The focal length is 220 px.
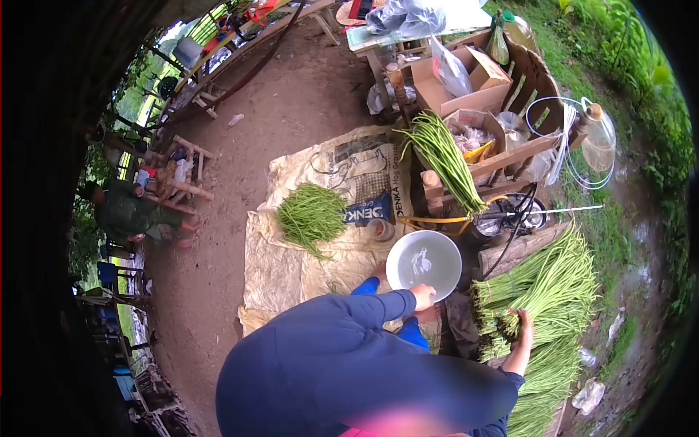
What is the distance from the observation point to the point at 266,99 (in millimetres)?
2122

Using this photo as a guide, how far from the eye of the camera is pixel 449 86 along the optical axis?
744 millimetres

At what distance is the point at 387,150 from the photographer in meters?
1.417

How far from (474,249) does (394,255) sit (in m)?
0.394

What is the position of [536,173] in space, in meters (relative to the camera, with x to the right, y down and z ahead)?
(0.762, -0.184, 0.745)

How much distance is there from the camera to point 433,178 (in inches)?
28.61

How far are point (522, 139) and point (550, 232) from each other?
15.46 inches

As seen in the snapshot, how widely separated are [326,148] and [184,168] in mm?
1560

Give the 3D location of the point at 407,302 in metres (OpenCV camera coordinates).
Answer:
(0.108, 0.204, 0.493)

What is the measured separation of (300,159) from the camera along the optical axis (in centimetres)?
171.2

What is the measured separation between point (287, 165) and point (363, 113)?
72.8cm

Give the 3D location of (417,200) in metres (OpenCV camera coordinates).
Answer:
(0.342, -0.094, 1.350)

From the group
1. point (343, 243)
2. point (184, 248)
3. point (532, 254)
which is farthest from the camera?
point (184, 248)

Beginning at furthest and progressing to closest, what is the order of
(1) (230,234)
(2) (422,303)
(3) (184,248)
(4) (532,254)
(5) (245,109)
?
(5) (245,109) > (3) (184,248) > (1) (230,234) > (4) (532,254) > (2) (422,303)

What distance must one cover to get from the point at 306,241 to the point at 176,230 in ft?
6.730

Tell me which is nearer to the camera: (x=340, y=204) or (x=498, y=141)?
(x=498, y=141)

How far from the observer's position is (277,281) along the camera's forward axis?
1.531 meters

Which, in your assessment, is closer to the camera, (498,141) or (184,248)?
(498,141)

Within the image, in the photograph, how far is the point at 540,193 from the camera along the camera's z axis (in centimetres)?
107.0

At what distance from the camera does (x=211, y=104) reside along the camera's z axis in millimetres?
1843

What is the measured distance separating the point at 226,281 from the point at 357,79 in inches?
85.13

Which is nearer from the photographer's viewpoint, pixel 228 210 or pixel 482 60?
pixel 482 60

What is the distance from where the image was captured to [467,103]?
76.9 centimetres
